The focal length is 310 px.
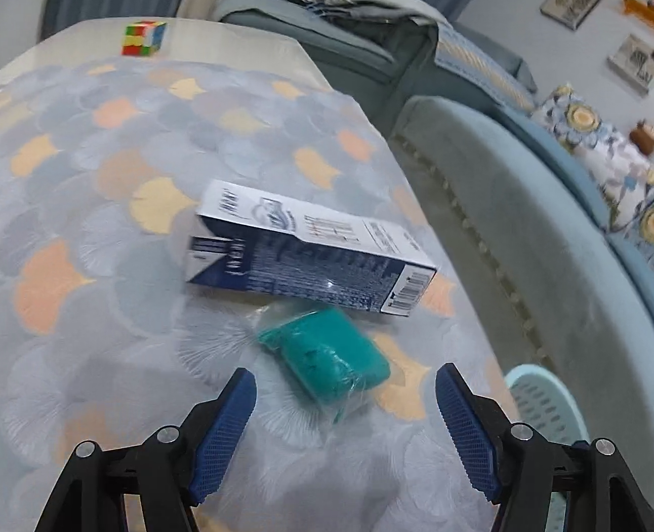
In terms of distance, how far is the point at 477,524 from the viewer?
12.1cm

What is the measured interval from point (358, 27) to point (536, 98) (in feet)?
3.624

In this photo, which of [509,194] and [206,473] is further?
[509,194]

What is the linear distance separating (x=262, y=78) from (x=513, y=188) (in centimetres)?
65.3

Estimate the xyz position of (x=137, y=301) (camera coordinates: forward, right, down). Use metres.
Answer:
(0.139, -0.098, 0.016)

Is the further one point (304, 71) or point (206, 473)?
point (304, 71)

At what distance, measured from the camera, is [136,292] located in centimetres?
14.2

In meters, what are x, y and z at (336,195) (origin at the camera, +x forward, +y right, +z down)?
(0.265, 0.008, -0.061)

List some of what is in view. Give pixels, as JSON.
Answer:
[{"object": "grey scallop-patterned tablecloth", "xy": [69, 240]}]

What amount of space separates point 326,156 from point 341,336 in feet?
0.692

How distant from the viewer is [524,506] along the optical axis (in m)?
0.041

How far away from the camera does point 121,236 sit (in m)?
0.157

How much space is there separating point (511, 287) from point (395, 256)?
70.1 cm

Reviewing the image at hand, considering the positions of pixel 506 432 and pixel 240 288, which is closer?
pixel 506 432

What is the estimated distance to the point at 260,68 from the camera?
17.24 inches

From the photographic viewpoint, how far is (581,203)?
781 mm

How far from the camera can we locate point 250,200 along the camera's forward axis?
0.527 ft

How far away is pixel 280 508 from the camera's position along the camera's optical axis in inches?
4.10
